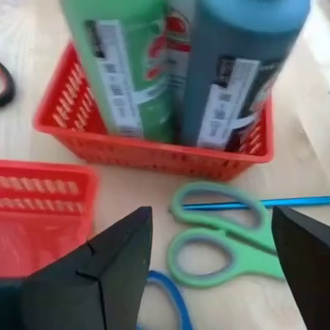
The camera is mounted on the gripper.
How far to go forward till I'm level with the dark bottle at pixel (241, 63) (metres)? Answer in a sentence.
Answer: Along where the gripper points, the separation between its tips and the dark bottle at pixel (241, 63) is 0.039 m.
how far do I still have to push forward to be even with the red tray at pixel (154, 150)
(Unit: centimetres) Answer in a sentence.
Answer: The fingertips would come level with the red tray at pixel (154, 150) after a forward move of 8.5 cm.
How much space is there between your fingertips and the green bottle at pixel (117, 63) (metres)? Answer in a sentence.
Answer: The straight-line distance between the gripper tips and the green bottle at pixel (117, 63) is 0.091 m.
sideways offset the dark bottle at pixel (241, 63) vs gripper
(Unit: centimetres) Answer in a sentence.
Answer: The left/right gap between the gripper fingers and the dark bottle at pixel (241, 63) measures 1.5 cm to the right.
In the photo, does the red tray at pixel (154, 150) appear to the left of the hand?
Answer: Yes.
